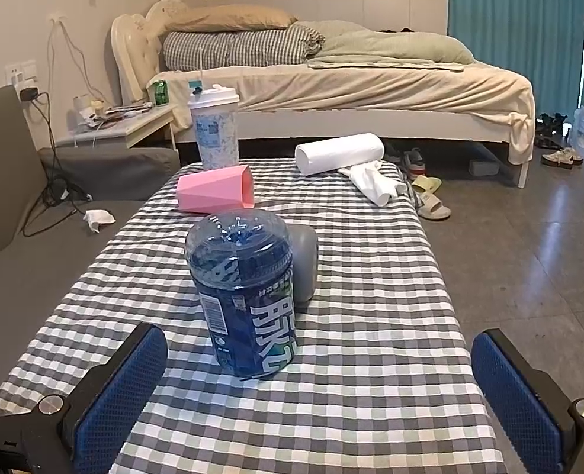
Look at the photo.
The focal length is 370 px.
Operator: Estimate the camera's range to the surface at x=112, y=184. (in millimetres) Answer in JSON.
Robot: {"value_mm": 1053}
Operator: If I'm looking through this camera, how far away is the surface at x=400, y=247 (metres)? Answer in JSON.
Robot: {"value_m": 0.392}
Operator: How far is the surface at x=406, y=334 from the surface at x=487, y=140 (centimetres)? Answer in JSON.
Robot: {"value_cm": 164.1}
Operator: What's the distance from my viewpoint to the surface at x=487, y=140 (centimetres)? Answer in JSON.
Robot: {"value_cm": 156.4}
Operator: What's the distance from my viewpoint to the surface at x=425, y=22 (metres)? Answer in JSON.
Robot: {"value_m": 2.608}
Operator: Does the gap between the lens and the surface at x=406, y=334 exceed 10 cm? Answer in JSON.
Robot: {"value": true}
